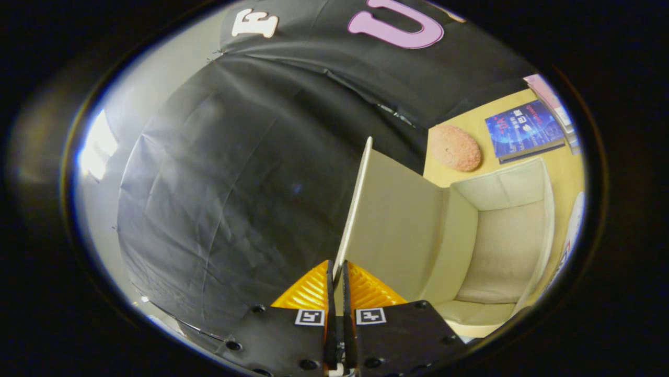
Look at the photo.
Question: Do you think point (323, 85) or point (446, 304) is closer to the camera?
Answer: point (446, 304)

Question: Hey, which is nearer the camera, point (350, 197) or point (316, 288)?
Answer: point (316, 288)

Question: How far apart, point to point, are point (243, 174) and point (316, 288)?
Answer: around 54.5 centimetres

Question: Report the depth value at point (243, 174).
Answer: around 51.6 centimetres

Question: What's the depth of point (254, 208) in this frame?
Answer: around 52.3 centimetres

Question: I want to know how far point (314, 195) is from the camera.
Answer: around 59.5 centimetres

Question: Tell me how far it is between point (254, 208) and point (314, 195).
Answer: around 21.7 centimetres

